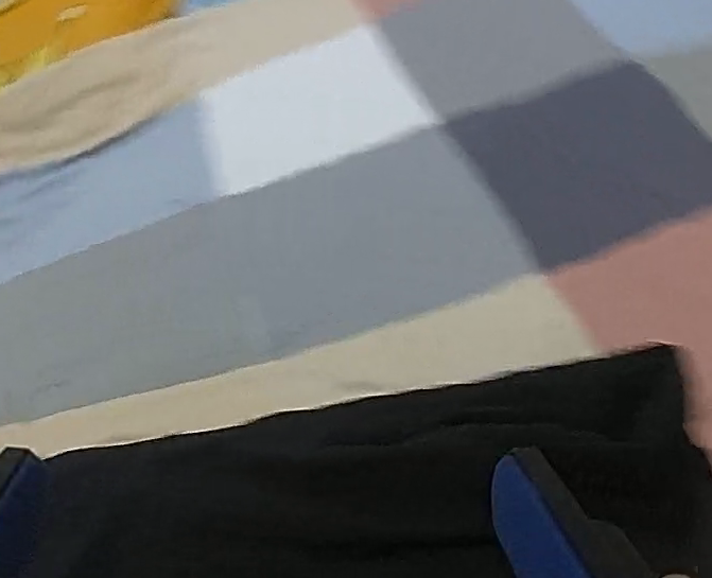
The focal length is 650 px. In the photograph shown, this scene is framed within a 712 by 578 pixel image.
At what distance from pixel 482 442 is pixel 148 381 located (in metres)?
0.280

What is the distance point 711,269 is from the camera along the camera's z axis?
1.237 ft

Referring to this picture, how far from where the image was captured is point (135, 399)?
1.444 ft

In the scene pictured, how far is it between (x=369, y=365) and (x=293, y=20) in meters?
0.398

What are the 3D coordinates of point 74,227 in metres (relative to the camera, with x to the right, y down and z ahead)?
(-0.257, -0.057, 0.560)

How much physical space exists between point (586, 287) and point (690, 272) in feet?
0.236

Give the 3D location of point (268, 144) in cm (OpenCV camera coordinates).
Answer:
(-7.3, -12.3, 54.6)

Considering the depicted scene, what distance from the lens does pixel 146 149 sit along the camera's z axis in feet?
1.940

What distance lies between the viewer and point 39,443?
438 millimetres

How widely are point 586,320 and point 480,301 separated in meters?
0.070

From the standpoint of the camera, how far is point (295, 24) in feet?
2.055

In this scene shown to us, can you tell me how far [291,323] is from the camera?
0.441m

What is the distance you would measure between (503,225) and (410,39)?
9.08 inches

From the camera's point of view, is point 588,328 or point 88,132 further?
point 88,132

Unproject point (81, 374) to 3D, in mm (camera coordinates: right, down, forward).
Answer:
(-207, 66, 464)

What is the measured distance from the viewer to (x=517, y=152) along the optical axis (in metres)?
0.470

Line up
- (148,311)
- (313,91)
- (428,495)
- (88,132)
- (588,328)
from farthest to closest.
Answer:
(88,132) > (313,91) > (148,311) > (588,328) > (428,495)

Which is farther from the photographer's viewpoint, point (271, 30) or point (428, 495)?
point (271, 30)

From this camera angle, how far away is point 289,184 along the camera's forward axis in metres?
0.513

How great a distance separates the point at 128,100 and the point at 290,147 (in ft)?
0.690

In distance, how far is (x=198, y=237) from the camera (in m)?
0.509

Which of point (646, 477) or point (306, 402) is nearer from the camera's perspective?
point (646, 477)

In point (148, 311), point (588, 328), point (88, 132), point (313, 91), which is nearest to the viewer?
point (588, 328)
